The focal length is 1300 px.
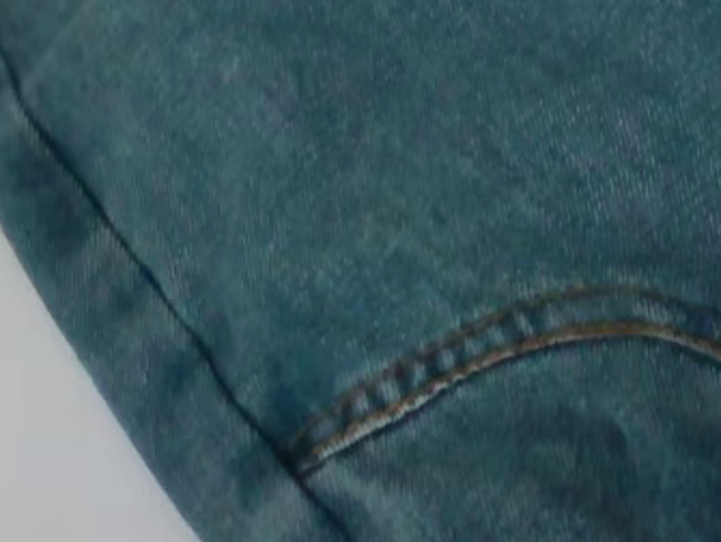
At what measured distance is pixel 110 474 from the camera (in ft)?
0.888

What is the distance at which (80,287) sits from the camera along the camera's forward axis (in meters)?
0.287

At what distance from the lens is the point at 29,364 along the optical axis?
0.284m

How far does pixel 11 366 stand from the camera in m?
0.286

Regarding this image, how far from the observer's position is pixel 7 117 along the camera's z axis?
30.8cm

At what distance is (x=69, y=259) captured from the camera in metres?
0.290

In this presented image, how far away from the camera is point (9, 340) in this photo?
28.8 cm
